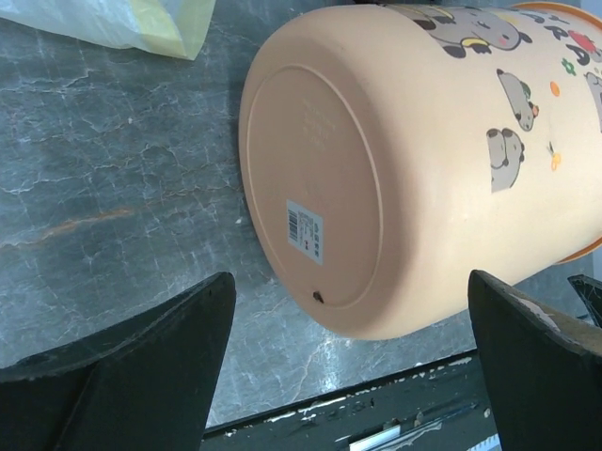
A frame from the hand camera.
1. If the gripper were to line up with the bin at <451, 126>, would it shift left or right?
The lateral correction needed for the bin at <451, 126> is to the right.
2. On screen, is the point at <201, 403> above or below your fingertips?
In the image, the point at <201, 403> is below the fingertips.
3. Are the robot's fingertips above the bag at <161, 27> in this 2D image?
No.
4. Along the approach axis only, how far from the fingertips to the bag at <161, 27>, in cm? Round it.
In the gripper's forward direction, the gap from the tips to the bag at <161, 27> measures 18 cm.
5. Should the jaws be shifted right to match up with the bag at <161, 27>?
No.
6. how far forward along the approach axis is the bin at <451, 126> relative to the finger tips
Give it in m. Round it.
The forward offset of the bin at <451, 126> from the gripper's fingertips along the tool axis is 0.07 m.
